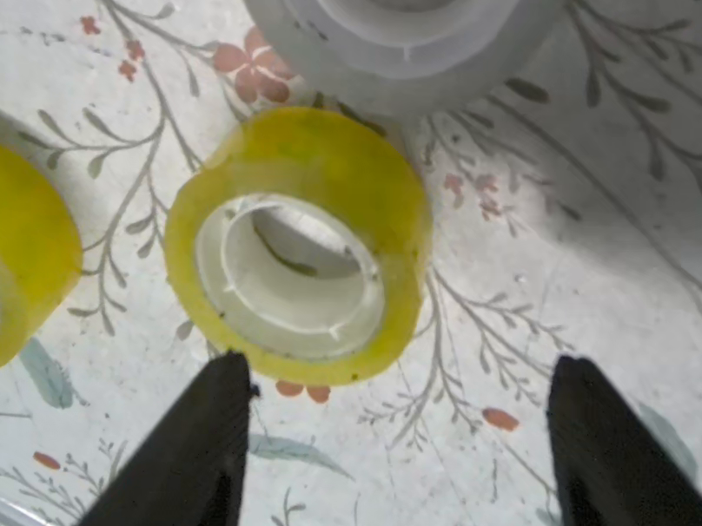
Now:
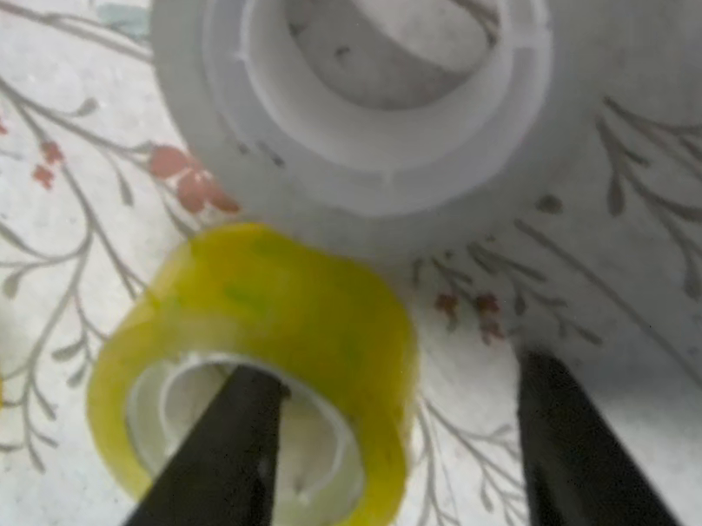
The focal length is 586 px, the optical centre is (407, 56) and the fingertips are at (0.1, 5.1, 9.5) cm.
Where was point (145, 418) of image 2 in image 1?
[209, 256]
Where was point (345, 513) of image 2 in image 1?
[367, 340]
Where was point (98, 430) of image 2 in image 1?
[172, 266]
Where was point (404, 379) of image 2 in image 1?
[419, 234]
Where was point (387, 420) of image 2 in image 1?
[406, 258]
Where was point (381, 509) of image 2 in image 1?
[397, 337]
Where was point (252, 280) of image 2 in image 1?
[297, 143]
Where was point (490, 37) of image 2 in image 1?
out of view
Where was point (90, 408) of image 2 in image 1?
[164, 258]
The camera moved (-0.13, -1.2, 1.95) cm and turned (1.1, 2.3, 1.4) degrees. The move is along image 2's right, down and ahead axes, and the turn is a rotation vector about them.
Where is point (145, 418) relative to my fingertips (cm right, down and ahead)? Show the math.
In image 1: (209, 256)
Lens distortion: small
Corrected for the turn = (209, 256) rotated by (-1.1, -2.3, -1.4) degrees = (186, 277)
Shift in y = 277 - 418 = -141 px
Pixels from centre = 277 - 56 = 221 px
Depth = (focal length * move down - pixels from centre * move ahead) / shift = (586 * (-1.2) - 221 * 1.95) / (-141) = (-703.2 - 430.95) / (-141) = -1134.15 / (-141) = 8.0 cm
Right of the camera ~ -3.6 cm
Down from the camera ~ 4.6 cm
Offset = (right, down, depth) - fingertips = (-3.6, 4.6, 8.0) - (0.1, 5.1, 9.5) = (-3.7, -0.5, -1.5) cm
Between the fingers? maybe
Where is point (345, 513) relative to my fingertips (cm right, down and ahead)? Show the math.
In image 1: (367, 340)
Lens distortion: small
Corrected for the turn = (367, 340) rotated by (-1.1, -2.3, -1.4) degrees = (350, 356)
Shift in y = 356 - 513 = -157 px
Pixels from centre = 356 - 56 = 300 px
Depth = (focal length * move down - pixels from centre * move ahead) / shift = (586 * (-1.2) - 300 * 1.95) / (-157) = (-703.2 - 585) / (-157) = -1288.2 / (-157) = 8.2 cm
Right of the camera ~ -0.9 cm
Down from the camera ~ 6.0 cm
Offset = (right, down, depth) - fingertips = (-0.9, 6.0, 8.2) - (0.1, 5.1, 9.5) = (-1.0, 0.9, -1.3) cm
Between the fingers? yes
